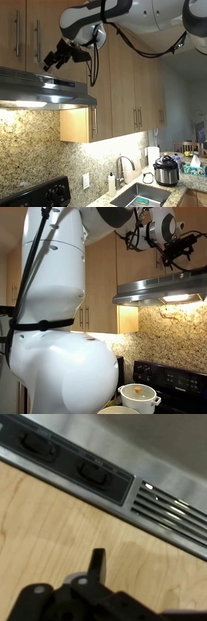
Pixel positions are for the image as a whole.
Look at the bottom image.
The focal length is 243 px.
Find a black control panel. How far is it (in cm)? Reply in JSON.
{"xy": [69, 457], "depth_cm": 19.6}
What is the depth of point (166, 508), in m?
0.214
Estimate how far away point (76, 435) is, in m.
0.201
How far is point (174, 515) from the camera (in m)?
0.216
